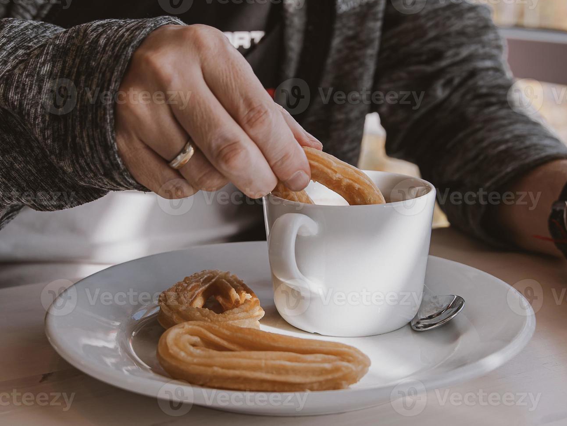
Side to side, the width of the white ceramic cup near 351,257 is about 90 mm.
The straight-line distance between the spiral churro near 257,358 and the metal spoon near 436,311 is 129 mm.
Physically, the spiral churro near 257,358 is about 102 mm in length.
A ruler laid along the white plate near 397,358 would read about 262 mm.
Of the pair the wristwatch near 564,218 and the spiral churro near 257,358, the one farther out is the wristwatch.
